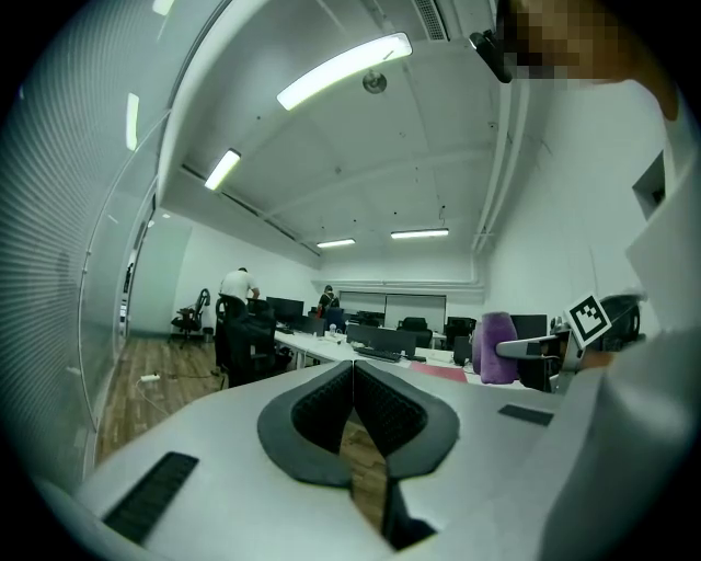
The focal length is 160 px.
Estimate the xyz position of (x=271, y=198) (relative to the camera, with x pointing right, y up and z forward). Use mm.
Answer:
(-1961, 1974, 3571)

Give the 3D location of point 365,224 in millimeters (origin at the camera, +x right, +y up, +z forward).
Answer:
(352, 1463, 4203)

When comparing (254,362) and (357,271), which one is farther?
(357,271)

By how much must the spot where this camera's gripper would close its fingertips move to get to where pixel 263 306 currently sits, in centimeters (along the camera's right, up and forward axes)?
(-93.4, -22.4, 149.9)

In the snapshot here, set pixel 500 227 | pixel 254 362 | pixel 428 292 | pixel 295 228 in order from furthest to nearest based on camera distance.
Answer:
pixel 295 228 > pixel 428 292 > pixel 500 227 > pixel 254 362

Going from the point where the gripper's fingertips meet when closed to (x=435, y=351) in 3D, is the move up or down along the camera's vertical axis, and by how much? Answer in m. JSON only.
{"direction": "down", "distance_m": 0.834}

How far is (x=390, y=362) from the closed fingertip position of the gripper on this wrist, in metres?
1.411

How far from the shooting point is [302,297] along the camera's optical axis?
5.351 m

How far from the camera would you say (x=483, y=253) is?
355.4 cm

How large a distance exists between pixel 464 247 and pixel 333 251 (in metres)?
4.197

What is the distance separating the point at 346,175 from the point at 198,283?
3.633 meters

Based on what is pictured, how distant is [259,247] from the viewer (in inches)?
160.47

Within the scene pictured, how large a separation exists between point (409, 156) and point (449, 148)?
62.7 centimetres

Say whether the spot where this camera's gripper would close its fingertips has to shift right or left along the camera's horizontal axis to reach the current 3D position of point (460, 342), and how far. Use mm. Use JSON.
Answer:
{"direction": "right", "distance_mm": 993}

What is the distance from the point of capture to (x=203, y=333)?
269.6 centimetres

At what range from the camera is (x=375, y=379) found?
0.083 meters

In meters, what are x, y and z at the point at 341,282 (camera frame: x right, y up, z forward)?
(-0.338, -0.073, 5.259)

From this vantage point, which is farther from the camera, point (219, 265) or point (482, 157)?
point (219, 265)

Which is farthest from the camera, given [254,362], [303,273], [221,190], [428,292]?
[303,273]

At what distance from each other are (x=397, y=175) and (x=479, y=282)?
3179 millimetres

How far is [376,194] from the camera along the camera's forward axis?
10.154 feet

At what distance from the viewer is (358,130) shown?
1896mm

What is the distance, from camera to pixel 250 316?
156.1 cm

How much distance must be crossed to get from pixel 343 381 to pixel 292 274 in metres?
5.316

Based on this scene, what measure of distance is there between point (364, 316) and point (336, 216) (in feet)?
8.525

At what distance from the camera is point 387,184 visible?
9.176ft

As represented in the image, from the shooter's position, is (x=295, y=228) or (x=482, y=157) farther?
(x=295, y=228)
